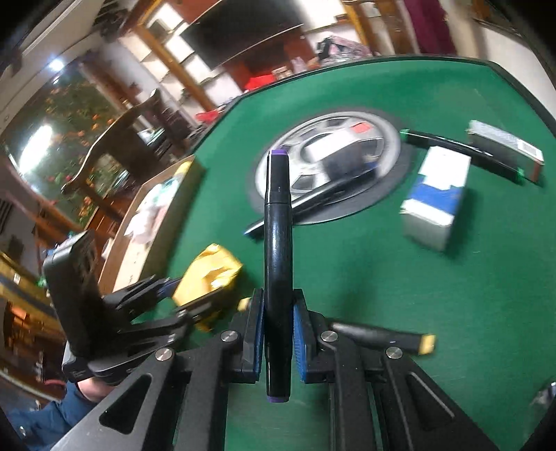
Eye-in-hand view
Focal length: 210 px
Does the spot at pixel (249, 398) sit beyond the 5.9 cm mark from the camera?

yes

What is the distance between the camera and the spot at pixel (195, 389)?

4.7 cm

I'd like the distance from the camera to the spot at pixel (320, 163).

19.6 cm

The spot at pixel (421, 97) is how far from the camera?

21.7 cm

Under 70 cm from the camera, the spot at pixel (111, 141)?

yes

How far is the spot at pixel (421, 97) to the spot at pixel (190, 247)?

42.4 cm

